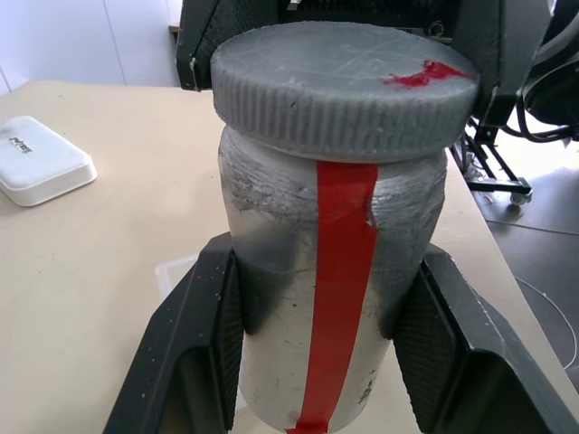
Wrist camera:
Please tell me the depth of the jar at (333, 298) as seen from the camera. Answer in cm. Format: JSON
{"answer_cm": 6.7}
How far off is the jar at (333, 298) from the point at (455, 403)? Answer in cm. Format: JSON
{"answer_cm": 2.8}
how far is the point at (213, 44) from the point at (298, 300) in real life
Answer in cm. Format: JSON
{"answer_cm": 5.2}
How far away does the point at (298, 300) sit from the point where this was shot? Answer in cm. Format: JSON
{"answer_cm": 6.9}
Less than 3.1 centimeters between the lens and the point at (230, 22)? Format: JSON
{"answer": false}
